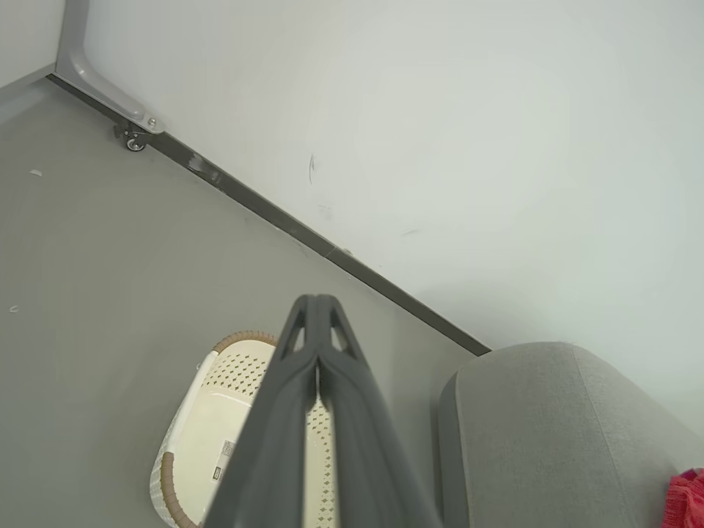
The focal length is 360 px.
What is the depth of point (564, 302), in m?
0.918
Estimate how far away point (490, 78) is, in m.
0.610
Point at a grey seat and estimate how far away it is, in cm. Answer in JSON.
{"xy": [566, 449], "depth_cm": 53.8}
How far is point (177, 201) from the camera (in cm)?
75.8
